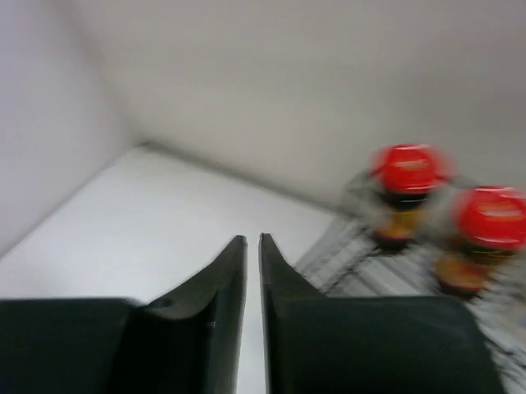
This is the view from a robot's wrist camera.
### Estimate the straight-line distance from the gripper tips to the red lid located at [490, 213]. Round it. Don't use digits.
twenty-three centimetres

